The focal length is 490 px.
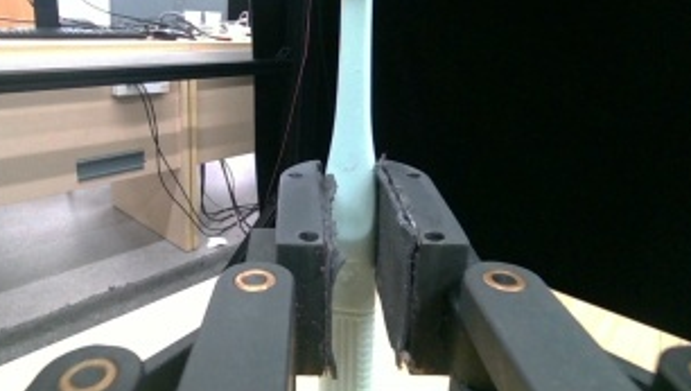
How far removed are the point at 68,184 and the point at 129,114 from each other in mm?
273

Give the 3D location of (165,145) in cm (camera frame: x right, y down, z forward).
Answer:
(-59.6, -16.5, 157.3)

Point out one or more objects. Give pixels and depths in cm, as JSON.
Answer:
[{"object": "toothbrush", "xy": [353, 132], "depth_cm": 10.6}]

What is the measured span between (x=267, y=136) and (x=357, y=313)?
4.758ft

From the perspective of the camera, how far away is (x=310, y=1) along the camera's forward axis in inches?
52.88

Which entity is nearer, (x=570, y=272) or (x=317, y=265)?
(x=317, y=265)

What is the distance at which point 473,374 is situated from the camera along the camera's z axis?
0.250 ft

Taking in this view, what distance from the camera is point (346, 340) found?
0.386 ft

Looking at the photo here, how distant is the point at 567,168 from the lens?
109.6cm

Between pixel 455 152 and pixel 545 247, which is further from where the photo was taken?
pixel 455 152

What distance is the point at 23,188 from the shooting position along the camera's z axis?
4.174 ft

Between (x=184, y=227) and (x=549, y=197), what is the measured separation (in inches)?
47.21

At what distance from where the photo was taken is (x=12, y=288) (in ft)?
4.711

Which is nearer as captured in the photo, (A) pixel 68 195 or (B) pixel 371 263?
(B) pixel 371 263

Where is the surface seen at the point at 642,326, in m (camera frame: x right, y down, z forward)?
(0.262, 0.116, 0.464)

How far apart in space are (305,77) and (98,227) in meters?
1.089

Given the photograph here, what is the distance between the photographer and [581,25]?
40.11 inches

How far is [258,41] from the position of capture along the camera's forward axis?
1.394 meters
